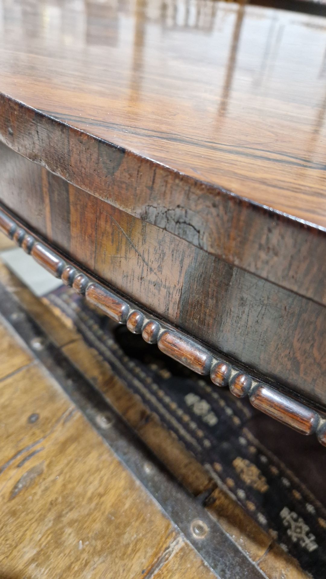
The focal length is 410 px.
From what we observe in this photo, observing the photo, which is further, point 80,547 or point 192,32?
point 192,32

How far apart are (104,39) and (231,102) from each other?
26 centimetres

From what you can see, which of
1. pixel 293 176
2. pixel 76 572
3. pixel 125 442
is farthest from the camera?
pixel 125 442

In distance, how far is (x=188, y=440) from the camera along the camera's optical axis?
489mm

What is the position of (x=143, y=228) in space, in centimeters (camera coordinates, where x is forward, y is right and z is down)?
(22, -1, -3)

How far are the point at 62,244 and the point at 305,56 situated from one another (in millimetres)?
515

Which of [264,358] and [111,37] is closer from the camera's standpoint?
[264,358]

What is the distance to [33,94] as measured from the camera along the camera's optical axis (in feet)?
0.85

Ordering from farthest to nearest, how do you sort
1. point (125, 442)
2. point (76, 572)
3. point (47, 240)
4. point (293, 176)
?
1. point (125, 442)
2. point (76, 572)
3. point (47, 240)
4. point (293, 176)

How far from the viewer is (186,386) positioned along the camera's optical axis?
561mm

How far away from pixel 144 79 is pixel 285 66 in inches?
9.6

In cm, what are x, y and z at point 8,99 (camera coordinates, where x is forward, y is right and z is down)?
(25, -10, -12)

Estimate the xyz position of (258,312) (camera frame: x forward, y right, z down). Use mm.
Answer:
(202, 48, 11)

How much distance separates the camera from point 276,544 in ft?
1.30

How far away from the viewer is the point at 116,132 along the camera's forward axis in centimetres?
22

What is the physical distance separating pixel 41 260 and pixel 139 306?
0.09 m

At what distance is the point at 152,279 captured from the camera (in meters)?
0.24

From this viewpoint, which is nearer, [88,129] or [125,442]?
[88,129]

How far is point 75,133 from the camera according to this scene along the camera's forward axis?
22 centimetres

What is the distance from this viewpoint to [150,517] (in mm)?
410

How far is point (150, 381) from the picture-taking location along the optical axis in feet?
1.84

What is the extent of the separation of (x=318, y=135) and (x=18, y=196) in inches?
8.5

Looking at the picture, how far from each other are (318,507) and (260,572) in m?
0.10
